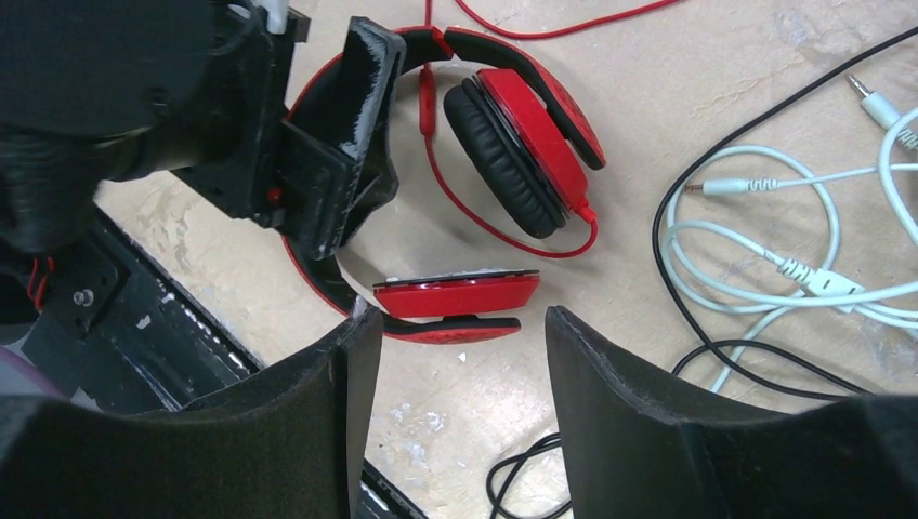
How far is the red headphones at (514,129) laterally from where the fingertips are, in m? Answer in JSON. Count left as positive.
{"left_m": -0.023}
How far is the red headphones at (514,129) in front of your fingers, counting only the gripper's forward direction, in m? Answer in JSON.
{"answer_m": 0.099}
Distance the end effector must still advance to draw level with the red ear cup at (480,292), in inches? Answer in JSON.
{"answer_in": 1.7}
